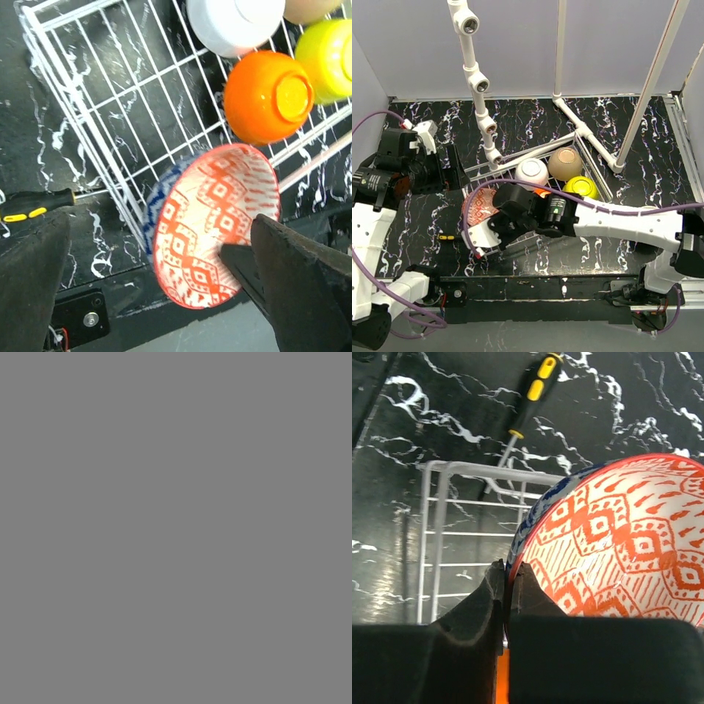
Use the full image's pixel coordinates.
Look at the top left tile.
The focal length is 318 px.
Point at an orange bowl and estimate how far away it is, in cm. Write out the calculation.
Position in the image: (265, 96)
Edges: (224, 109), (310, 82)
Size in the image = √((310 - 224)² + (109 - 82)²) = 90 px
Real size ≈ 10.0 cm
Distance from the camera = focal length · real size / size in the image = 318 · 10.0 / 90 = 35.3 cm
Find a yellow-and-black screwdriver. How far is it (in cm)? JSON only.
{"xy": [31, 206], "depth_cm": 34.4}
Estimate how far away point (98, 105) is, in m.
0.371
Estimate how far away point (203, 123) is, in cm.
42.9
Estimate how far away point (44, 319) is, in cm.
11.8
